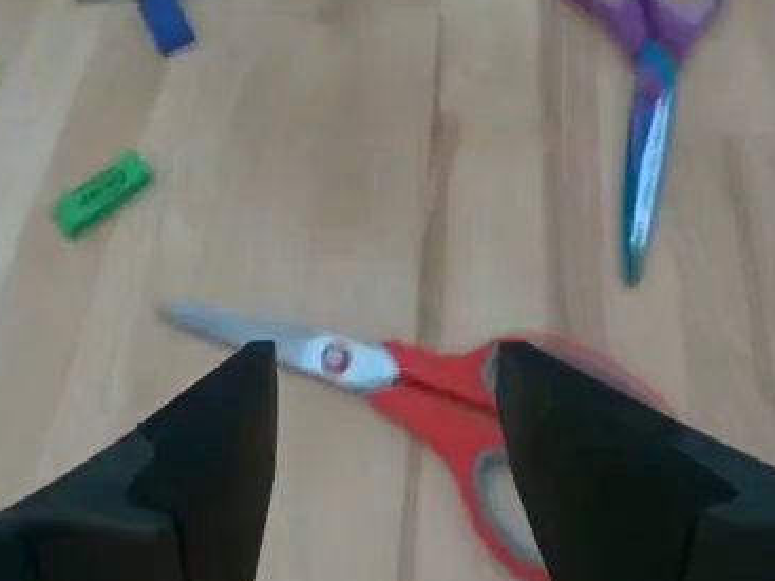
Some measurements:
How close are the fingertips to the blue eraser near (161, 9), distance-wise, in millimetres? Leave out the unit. 319
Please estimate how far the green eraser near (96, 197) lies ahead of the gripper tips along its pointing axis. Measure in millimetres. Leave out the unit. 207
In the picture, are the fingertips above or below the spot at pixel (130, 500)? above
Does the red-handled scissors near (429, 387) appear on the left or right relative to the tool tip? right
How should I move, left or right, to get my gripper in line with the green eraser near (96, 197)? left
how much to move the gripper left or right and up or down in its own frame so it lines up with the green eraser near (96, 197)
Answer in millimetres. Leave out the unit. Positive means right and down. (-117, 27)
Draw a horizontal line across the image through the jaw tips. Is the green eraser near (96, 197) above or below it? above
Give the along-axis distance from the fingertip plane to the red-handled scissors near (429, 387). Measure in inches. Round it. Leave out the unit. 4
